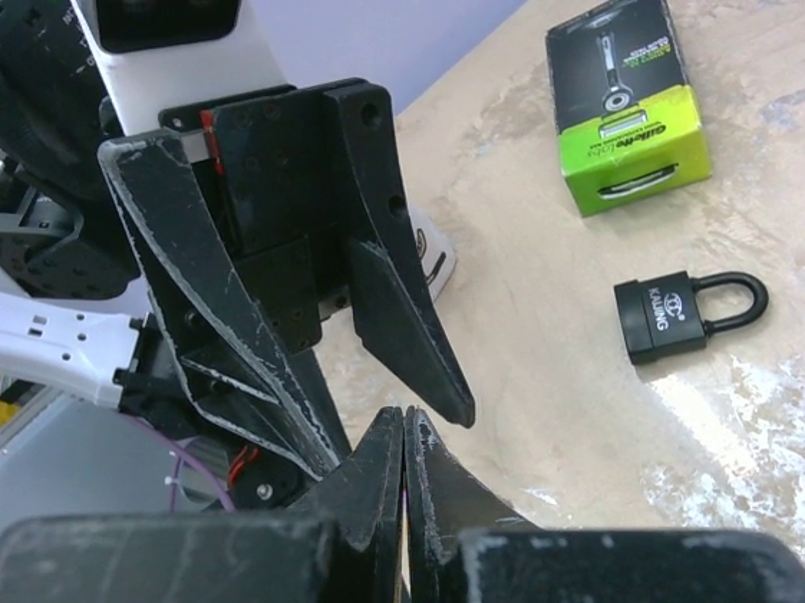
Would you need to add to the black padlock's x-coordinate to reach the centre's x?
A: no B: yes
Answer: A
To drag the box at (626, 109) away from the centre of the photo, which way should it be pulled, right or left?
A: left B: right
Answer: B
